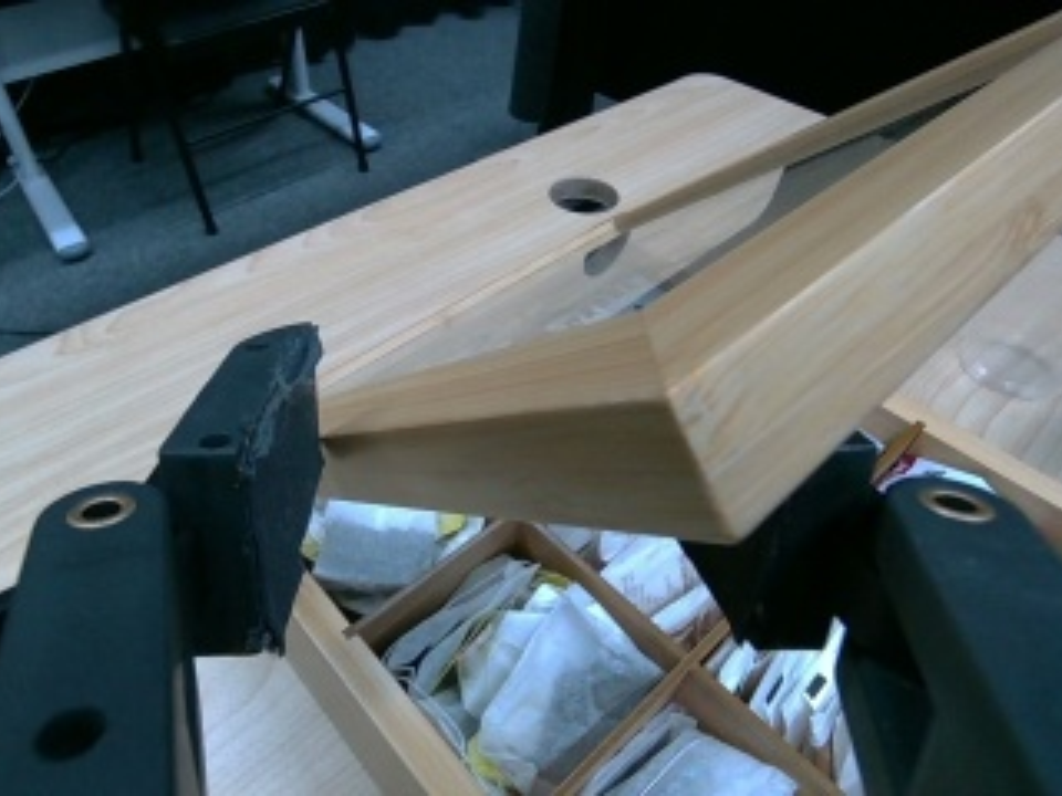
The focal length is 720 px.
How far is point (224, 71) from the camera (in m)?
2.18
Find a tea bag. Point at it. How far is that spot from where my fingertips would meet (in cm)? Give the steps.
Where the fingertips would meet: pixel (502, 411), depth: about 11.2 cm
Tea bag: pixel (582, 674), depth: about 21.0 cm
Ahead = object depth - fingertip depth = 21.0 - 11.2 = 9.8 cm
Right of the fingertips: about 3.2 cm
Down from the fingertips: about 7.9 cm
Distance = sqrt(ahead^2 + right^2 + down^2) = sqrt(9.8^2 + 3.2^2 + 7.9^2) = 13.0 cm
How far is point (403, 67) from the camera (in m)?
2.31
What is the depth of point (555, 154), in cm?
56.0
